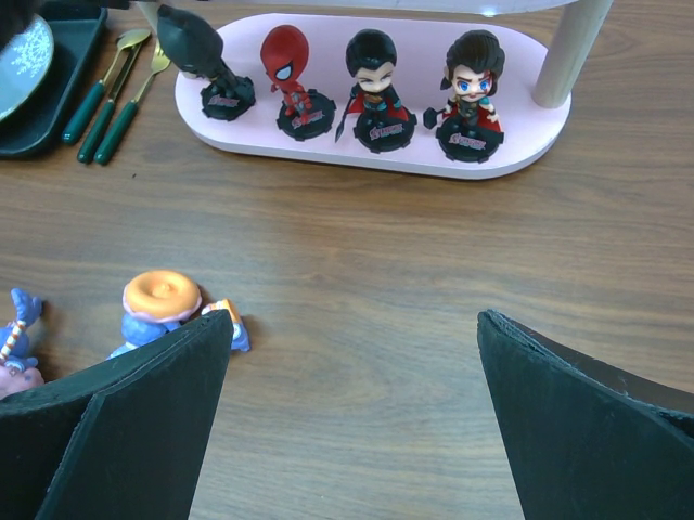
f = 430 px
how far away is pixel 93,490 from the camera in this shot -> Approximately 7.3 centimeters.
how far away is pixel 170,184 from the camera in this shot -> Approximately 43.8 centimeters.
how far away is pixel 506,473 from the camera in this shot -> Approximately 30.7 centimeters.
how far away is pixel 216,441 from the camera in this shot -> Approximately 33.8 centimeters.
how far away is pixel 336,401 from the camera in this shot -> Approximately 33.9 centimeters.
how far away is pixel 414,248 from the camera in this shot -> Approximately 38.0 centimeters.
